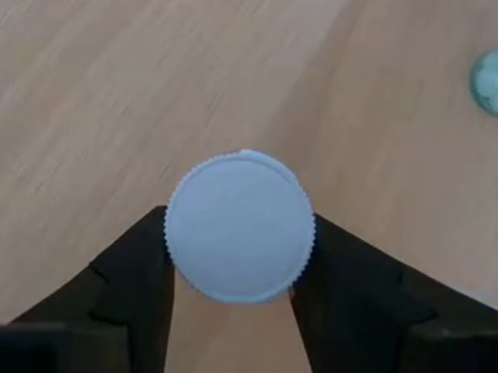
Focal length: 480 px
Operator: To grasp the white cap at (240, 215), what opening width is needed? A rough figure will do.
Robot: Around 3 cm across.
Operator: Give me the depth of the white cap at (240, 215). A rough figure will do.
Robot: I'd say 9 cm.
